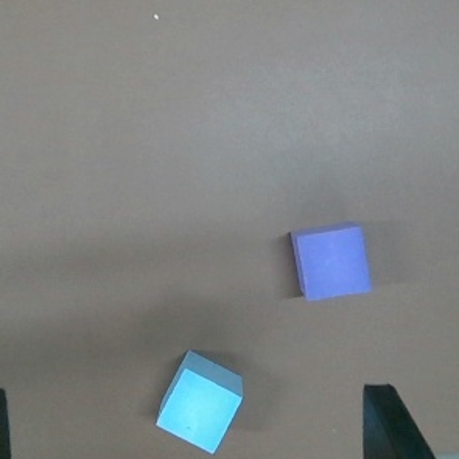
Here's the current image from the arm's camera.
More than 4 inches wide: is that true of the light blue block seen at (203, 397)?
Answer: nope
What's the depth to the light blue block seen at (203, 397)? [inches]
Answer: 21.6 inches
